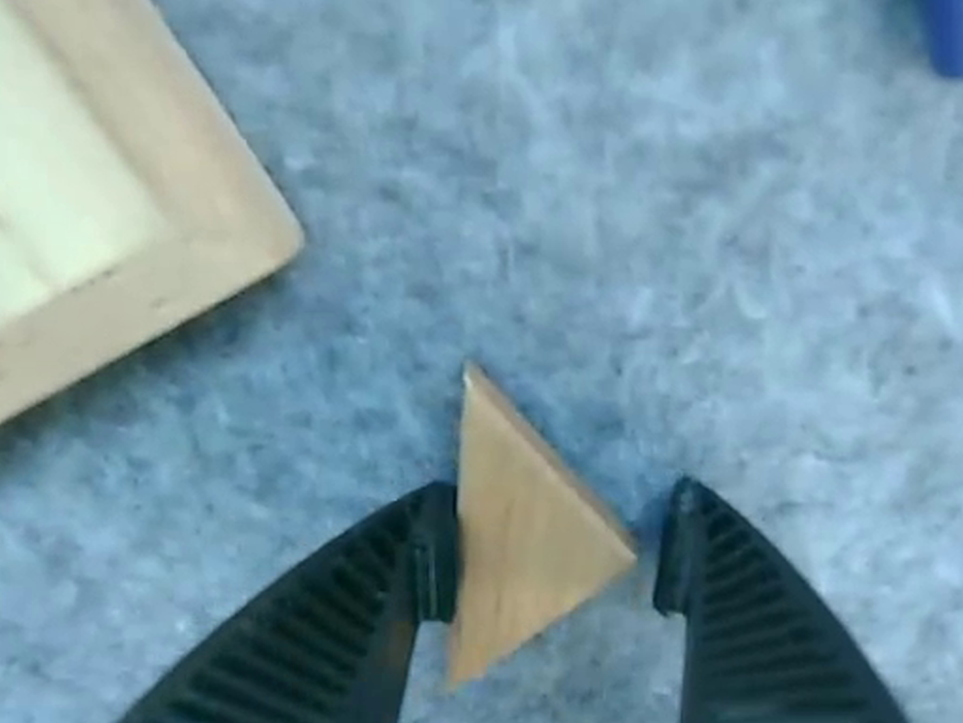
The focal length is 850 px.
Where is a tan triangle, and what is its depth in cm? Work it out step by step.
Pixel: (525, 539)
Opposite edges: (460, 523), (627, 532)
Size in the image = sqrt((627 - 460)**2 + (532 - 523)**2) = 167 px
True size ~ 2.2 cm
Depth = focal length * true size / size in the image = 850 * 2.2 / 167 = 11.2 cm
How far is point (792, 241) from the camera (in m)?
0.103
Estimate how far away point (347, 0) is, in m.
0.090
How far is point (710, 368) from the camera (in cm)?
11.0
